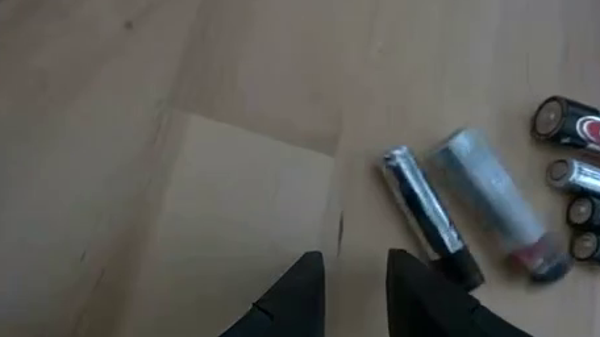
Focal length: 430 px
In the wrist image, what vertical offset does the silvery battery at (475, 175) have from the end effector's pointing axis?
2.1 cm up
How much should the hand move in the plane normal to the approach direction to point right at the dark battery at (595, 215)?
7.5 cm right / 0.7 cm up
Please estimate how far the dark battery at (595, 215) lies ahead of the gripper tips along its pointing axis.
About 2.0 cm
Estimate how far the silvery battery at (475, 175) sits to the left or right of the gripper tips.
3.5 cm right
Along the approach direction, how far is the silvery battery at (475, 175) past the fingertips?
About 1.4 cm
